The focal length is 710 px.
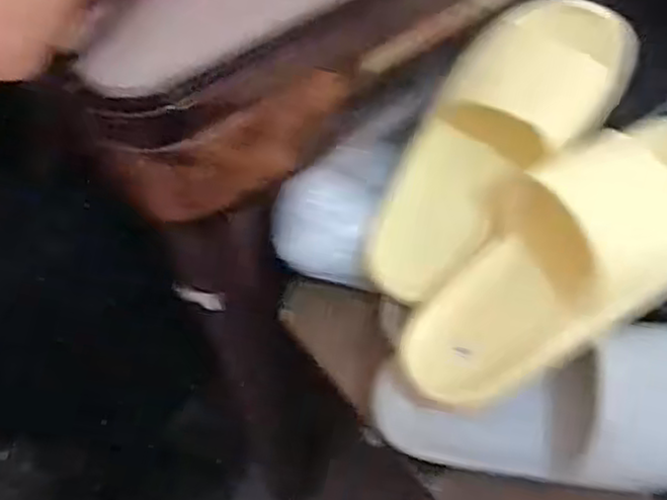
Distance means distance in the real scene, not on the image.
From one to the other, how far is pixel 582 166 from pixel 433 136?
0.111m

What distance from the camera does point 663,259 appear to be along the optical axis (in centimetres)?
42.8

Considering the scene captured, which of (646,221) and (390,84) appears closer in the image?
(646,221)

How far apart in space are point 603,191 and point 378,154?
165 millimetres

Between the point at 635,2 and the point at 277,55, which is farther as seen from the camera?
the point at 635,2

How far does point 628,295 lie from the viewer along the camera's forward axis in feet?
1.413

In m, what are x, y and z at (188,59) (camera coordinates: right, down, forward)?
(-0.081, -0.107, 0.398)

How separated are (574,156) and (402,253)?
137mm

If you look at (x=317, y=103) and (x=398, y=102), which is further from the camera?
(x=398, y=102)

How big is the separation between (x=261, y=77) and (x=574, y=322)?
245mm

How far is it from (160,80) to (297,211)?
0.172 m

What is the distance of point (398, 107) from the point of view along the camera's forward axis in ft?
1.686

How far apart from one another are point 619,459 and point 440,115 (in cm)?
26.4

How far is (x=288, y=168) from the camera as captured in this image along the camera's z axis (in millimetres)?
474

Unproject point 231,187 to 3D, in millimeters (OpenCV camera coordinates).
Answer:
(-65, -40, 457)

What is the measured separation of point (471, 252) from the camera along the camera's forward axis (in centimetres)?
49.4

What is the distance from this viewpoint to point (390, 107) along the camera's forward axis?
0.512 metres

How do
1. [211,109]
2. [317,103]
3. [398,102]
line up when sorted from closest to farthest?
[211,109] < [317,103] < [398,102]

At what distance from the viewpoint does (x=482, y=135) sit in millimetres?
493

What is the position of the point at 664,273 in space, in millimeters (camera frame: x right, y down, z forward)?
(206, 15, 430)

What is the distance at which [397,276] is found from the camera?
51.2cm

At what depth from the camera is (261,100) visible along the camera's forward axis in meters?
0.431

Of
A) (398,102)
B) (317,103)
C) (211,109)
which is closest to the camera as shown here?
(211,109)
